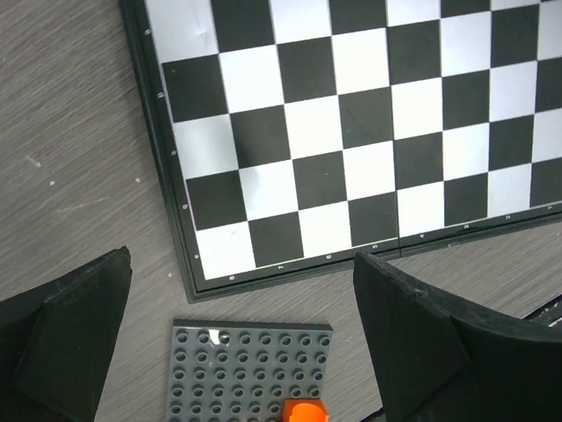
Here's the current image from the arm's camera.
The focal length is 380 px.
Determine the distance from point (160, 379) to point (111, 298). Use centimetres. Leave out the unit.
20.3
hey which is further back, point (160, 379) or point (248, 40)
point (160, 379)
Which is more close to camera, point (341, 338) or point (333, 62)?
point (333, 62)
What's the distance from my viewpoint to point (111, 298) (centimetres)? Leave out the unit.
12.3
